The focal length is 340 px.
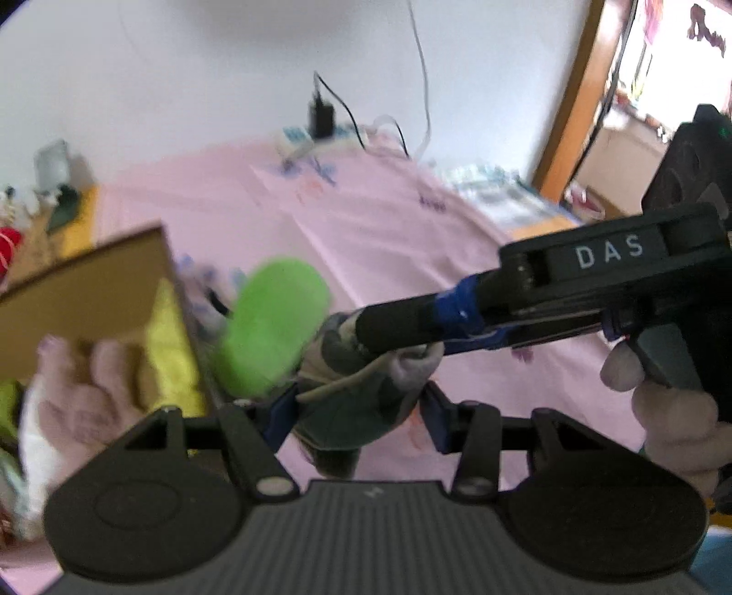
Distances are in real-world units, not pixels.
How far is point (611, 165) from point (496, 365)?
232.0 centimetres

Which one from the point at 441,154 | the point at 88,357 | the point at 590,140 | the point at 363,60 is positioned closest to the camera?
the point at 88,357

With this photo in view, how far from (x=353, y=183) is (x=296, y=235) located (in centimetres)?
17.2

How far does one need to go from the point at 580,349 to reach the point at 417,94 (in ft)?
2.376

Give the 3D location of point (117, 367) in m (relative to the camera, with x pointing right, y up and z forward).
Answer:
(-0.220, -0.053, 0.222)

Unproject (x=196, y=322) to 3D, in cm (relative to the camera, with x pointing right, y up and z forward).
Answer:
(-18.2, -1.8, 30.7)

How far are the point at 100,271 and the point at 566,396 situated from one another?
45.9 cm

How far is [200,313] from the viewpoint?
314 mm

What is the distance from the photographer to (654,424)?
0.102 metres

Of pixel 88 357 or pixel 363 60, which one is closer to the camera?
pixel 88 357

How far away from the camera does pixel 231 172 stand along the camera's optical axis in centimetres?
51.1

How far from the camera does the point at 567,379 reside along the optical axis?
315mm

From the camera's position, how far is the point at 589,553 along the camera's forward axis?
35 mm

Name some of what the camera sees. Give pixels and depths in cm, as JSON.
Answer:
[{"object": "cardboard box", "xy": [92, 284], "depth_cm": 22.2}, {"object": "pink bedsheet", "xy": [389, 220], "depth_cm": 46.3}]

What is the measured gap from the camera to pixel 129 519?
0.128ft

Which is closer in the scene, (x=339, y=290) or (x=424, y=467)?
(x=424, y=467)

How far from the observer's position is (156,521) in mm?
41

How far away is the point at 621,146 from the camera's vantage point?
64.98 inches
